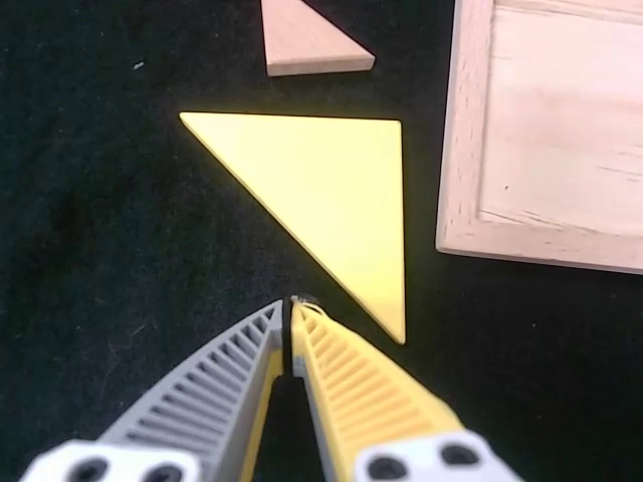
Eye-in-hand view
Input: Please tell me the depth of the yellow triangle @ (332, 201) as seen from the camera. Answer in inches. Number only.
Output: 5.6
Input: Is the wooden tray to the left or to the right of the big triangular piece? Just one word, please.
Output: Right
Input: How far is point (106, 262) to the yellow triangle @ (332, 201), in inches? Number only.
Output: 2.8
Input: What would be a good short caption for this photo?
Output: A robot gripper reaches toward triangular puzzle pieces beside a wooden tray.
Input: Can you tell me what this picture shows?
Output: A gripper with one gray and one yellow finger is pointed at a yellow triangle on a black surface, with part of a tan wooden triangle and a wooden tray nearby.
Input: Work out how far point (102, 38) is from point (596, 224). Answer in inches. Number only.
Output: 6.5
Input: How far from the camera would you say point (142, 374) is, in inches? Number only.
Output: 5.3
